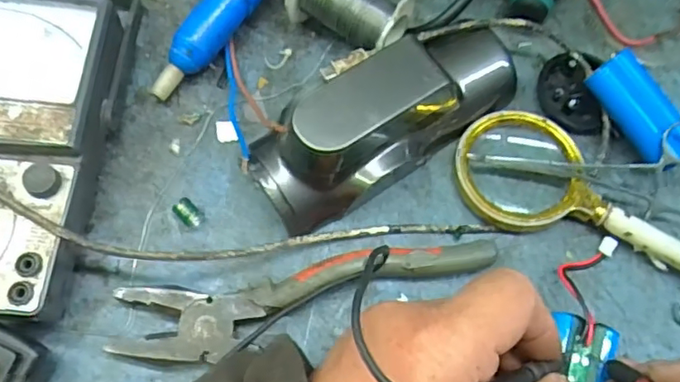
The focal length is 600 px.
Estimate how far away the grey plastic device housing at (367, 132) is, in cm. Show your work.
Endpoints: (264, 194), (501, 40)
Physical span ≈ 14.8 cm
Apparent span = √((501 − 264)² + (194 − 40)²) = 283 px
Distance from the camera = focal length × physical span / apparent span = 600 × 14.8 / 283 = 31.4 cm
